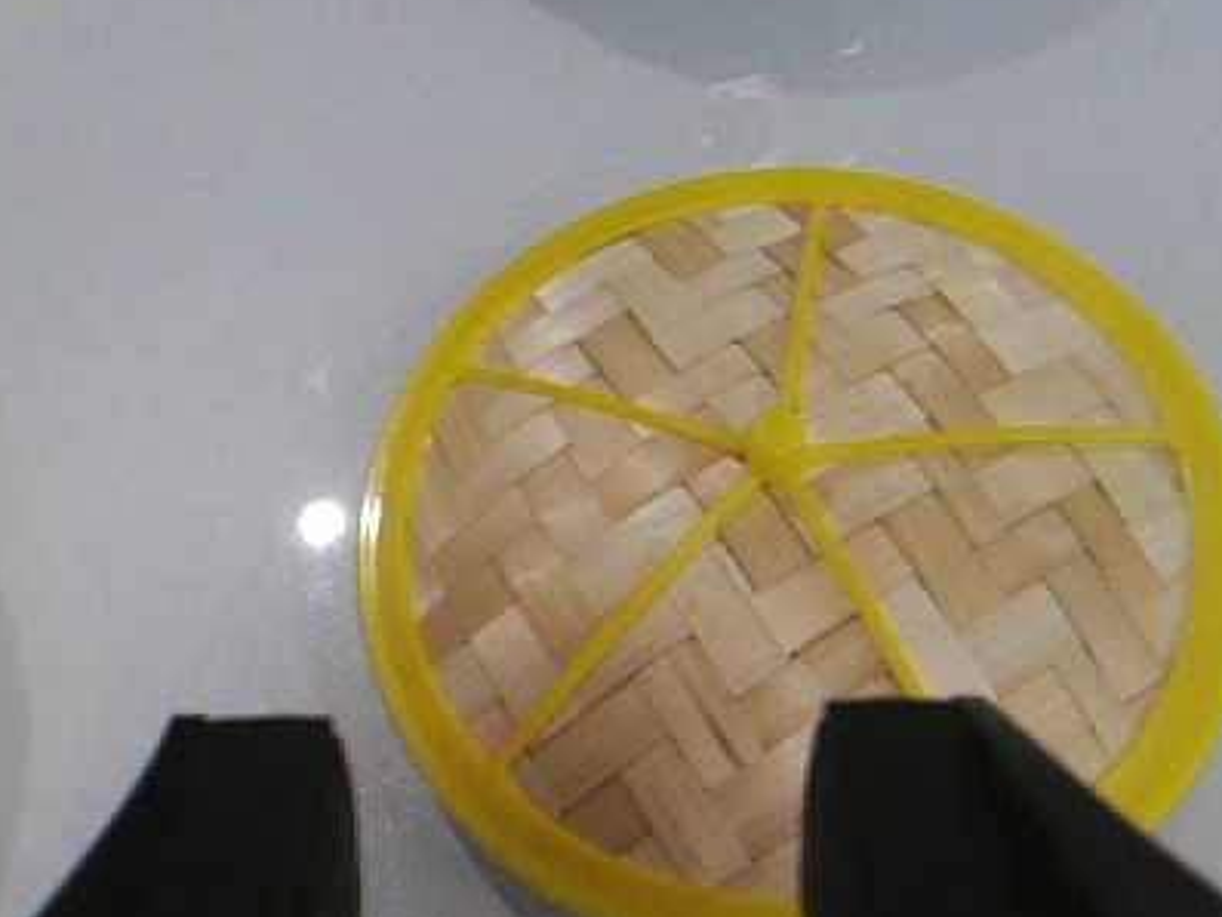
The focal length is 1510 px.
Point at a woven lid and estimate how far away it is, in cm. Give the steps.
Location: (777, 444)
Edges: (402, 726), (1193, 376)
Size in the image = √((1193 - 402)² + (726 - 376)²) = 865 px
True size ≈ 21.8 cm
Depth = focal length · true size / size in the image = 1510 · 21.8 / 865 = 38.1 cm
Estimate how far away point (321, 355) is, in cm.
45.7
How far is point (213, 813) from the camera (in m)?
0.091
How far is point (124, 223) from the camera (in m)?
0.497
